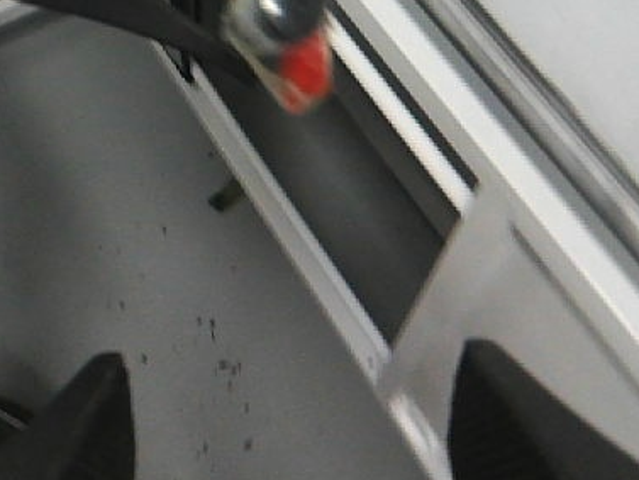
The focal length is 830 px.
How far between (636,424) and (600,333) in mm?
58

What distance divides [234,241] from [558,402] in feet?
3.68

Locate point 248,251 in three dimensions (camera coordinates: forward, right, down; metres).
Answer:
(1.200, -0.103, 0.017)

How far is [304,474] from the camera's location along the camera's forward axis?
107.9 centimetres

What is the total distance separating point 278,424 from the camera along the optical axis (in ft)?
3.62

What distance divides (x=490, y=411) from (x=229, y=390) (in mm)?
1048

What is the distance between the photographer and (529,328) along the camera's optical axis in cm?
39.4

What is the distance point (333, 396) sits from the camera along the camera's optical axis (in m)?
1.12

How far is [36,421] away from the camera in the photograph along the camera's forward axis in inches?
3.62

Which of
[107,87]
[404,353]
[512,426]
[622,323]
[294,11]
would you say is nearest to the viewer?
[512,426]

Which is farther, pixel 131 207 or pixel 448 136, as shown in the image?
pixel 131 207

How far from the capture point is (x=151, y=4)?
8.60 inches

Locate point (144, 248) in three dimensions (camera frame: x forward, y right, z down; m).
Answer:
(1.197, -0.253, 0.012)

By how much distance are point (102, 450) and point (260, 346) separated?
1.06m

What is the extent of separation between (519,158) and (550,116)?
0.04m

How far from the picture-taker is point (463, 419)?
0.11m

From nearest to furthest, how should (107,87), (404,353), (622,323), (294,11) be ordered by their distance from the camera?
(294,11) → (622,323) → (404,353) → (107,87)

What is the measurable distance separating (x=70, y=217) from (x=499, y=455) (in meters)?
1.18

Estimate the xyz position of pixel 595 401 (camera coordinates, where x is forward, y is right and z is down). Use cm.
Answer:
(37.5, 12.1, 7.0)

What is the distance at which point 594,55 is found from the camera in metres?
0.25

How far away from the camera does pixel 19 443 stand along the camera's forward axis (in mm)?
87

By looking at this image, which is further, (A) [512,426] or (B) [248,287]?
(B) [248,287]

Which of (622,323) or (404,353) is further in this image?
(404,353)
